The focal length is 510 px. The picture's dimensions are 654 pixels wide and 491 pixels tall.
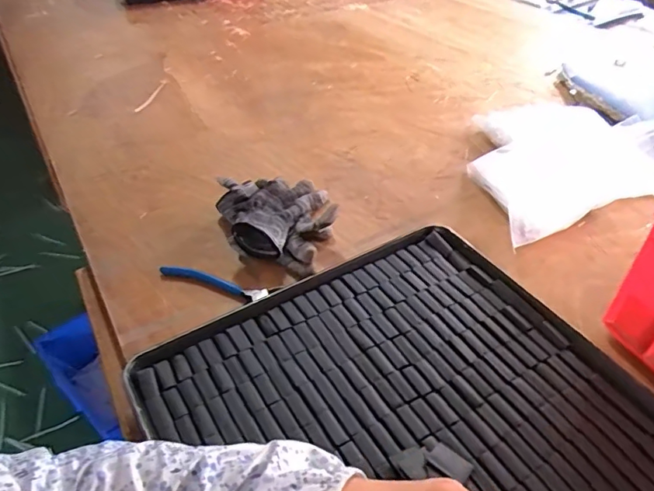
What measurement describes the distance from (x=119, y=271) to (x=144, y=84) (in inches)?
20.36

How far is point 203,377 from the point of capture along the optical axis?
1.559 feet

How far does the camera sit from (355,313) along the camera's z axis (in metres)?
0.533

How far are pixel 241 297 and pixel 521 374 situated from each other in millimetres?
297

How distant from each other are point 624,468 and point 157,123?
788mm

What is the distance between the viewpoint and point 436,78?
0.998 m

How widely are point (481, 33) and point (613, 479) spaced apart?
43.00 inches

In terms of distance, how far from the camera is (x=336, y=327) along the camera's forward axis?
51.8 cm

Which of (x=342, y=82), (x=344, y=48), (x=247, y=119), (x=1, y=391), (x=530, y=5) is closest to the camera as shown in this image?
(x=247, y=119)

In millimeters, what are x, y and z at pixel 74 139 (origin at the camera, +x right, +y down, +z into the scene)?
(-404, -169, 818)

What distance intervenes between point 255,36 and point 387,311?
866mm

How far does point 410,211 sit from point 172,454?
441 millimetres

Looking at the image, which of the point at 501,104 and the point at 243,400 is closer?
the point at 243,400

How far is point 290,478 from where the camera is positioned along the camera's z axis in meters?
0.328

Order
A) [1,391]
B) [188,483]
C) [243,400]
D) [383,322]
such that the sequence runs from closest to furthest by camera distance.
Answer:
[188,483] < [243,400] < [383,322] < [1,391]

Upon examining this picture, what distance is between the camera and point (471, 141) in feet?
2.666

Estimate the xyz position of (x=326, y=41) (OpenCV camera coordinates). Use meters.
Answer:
(-0.001, -0.449, 1.127)

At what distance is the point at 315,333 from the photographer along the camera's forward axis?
0.513 m

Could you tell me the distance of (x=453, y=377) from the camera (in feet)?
1.558

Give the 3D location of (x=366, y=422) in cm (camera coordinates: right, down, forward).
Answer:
(3.4, 15.2, 44.1)

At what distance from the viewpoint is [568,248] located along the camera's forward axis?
63.5 cm

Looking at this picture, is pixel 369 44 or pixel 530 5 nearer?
pixel 369 44
